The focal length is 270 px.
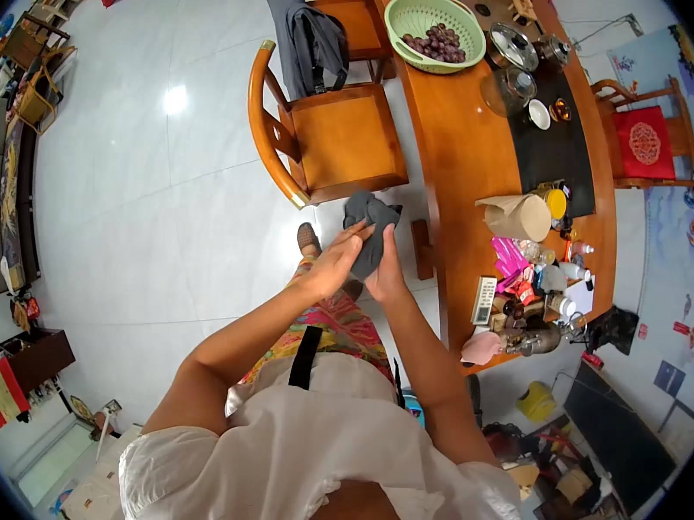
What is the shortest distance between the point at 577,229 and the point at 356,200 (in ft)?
2.37

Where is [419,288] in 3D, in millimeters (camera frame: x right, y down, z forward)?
(383, 151, 1372)

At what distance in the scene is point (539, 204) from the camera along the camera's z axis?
0.43 meters

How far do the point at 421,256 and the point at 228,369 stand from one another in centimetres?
110.6

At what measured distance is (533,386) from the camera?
151.8 centimetres

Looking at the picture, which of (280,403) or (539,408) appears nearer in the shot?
(280,403)

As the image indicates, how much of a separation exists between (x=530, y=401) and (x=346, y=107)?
2.17 metres

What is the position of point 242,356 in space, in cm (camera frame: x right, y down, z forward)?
(-15.3, 14.5, 35.6)

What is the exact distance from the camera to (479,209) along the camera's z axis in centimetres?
57.3

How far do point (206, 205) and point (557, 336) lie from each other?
1.52 m

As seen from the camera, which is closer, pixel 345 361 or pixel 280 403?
pixel 280 403

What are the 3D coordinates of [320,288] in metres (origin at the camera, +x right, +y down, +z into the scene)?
(-0.039, 0.042, 0.393)

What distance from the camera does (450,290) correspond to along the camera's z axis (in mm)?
612

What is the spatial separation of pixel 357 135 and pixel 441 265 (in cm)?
51.4

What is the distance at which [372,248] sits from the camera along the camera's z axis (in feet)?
1.44

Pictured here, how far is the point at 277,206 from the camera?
4.051 ft

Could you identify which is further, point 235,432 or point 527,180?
point 527,180

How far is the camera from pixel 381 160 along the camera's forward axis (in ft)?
2.72

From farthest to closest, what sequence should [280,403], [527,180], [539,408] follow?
[539,408], [527,180], [280,403]

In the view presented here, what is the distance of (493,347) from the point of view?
588 millimetres

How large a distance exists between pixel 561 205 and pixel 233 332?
71.7 centimetres

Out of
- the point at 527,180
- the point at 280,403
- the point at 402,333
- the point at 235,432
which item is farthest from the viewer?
the point at 527,180

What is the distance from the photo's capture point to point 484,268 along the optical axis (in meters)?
0.60
